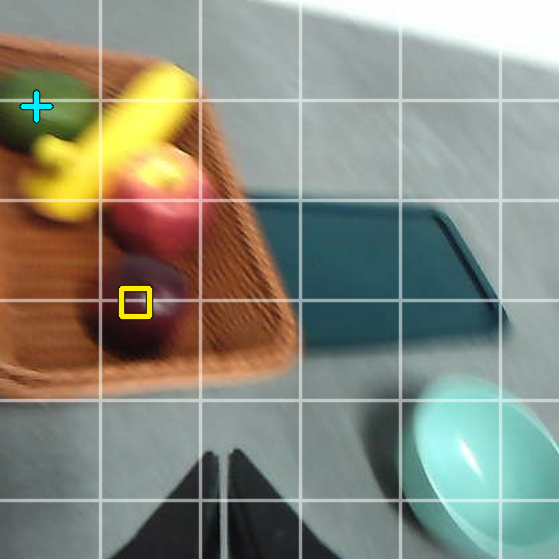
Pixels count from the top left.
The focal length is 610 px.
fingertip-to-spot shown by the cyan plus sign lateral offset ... left: 131 mm
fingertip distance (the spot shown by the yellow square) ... 236 mm
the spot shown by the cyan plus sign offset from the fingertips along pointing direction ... 346 mm
